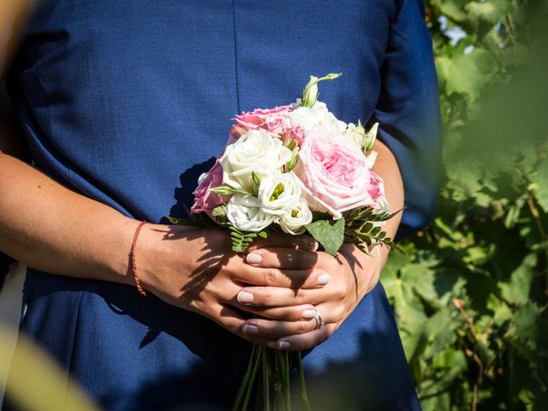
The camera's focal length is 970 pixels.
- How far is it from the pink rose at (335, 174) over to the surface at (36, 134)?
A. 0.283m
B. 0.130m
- A. 0.283m
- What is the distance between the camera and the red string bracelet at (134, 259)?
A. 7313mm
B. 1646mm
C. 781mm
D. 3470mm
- C. 781mm
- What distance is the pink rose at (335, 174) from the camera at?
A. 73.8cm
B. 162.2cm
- A. 73.8cm
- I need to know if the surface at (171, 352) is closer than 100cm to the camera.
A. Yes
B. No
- A. Yes
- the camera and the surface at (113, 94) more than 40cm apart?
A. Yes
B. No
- A. Yes
